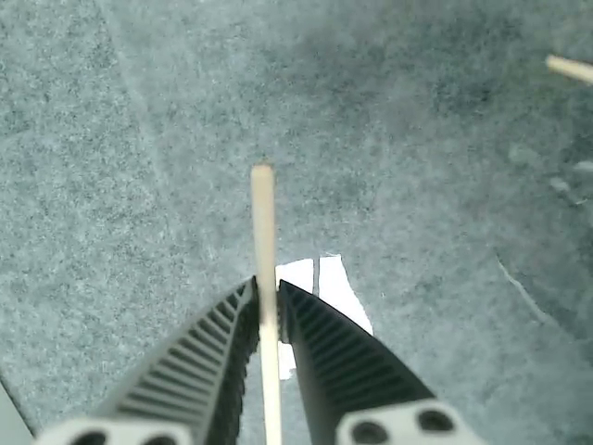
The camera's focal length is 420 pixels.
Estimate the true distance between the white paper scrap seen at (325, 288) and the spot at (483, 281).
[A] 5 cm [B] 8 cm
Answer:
B
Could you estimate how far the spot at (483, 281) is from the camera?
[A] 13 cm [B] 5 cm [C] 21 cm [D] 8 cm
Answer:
C
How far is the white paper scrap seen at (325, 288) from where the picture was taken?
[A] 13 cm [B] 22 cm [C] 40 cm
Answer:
B
